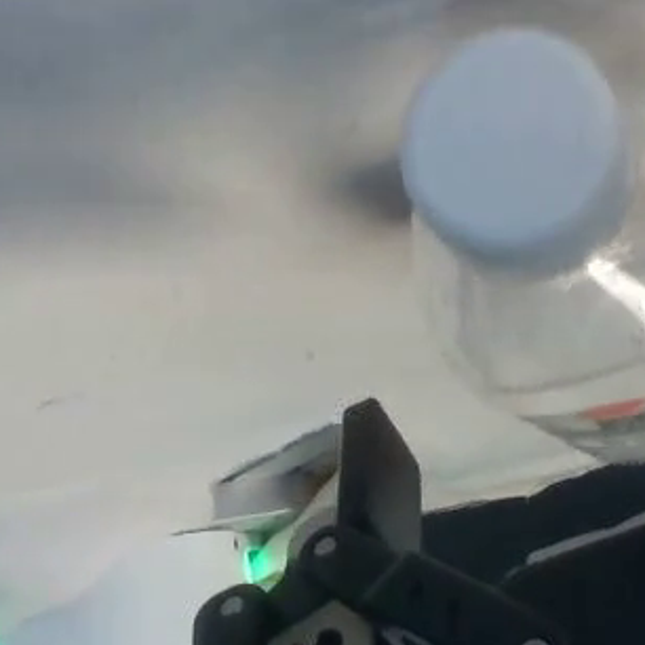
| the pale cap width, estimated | 3 centimetres |
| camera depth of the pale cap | 18 centimetres |
